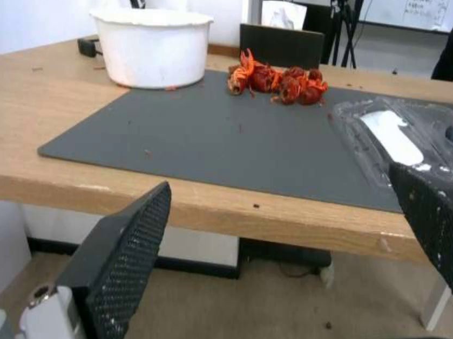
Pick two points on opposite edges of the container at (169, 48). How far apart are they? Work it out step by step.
Real span ≈ 18.5 cm
Opposite edges: (101, 47), (206, 50)
Span in the image = √((206 − 101)² + (50 − 47)²) = 105 px
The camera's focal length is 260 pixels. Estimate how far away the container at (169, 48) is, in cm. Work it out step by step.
Depth = focal length × real span ÷ span in the image = 260 × 18.5 ÷ 105 = 45.8 cm
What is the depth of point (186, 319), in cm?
104.3
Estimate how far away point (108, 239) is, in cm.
8.1
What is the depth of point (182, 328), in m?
1.018
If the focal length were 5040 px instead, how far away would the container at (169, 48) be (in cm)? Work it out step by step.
Depth = focal length × real span ÷ span in the image = 5040 × 18.5 ÷ 105 = 888.0 cm
